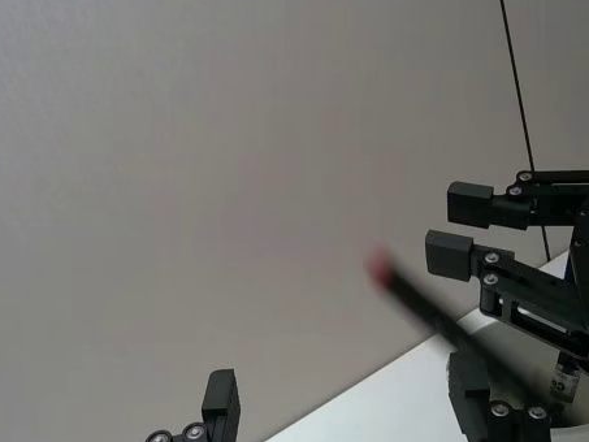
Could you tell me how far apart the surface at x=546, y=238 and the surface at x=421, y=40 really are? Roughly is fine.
Around 0.25 meters
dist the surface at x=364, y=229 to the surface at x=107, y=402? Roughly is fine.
Around 0.23 meters
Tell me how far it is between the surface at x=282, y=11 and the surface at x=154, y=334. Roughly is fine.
Around 0.25 meters
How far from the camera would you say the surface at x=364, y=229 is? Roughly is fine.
Around 0.43 meters
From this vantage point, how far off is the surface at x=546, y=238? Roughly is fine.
Around 0.52 meters
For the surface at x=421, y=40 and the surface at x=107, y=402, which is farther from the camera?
The surface at x=421, y=40
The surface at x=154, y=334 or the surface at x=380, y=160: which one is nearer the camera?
The surface at x=154, y=334
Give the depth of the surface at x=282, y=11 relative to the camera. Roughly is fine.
Around 0.37 meters
